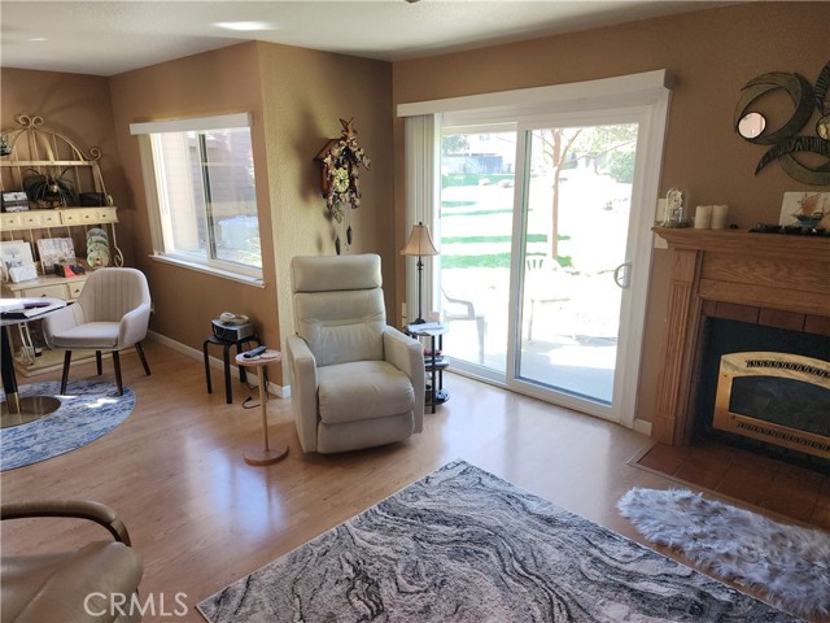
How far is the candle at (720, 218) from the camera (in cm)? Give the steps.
Edge pixels: (720, 204), (718, 229)
Physical span ~ 13.5 cm
Span in pixels = sqrt((720 - 718)**2 + (229 - 204)**2) = 25 px
Focal length ~ 550 px
Depth = focal length * physical span / span in pixels = 550 * 13.5 / 25 = 297.0 cm
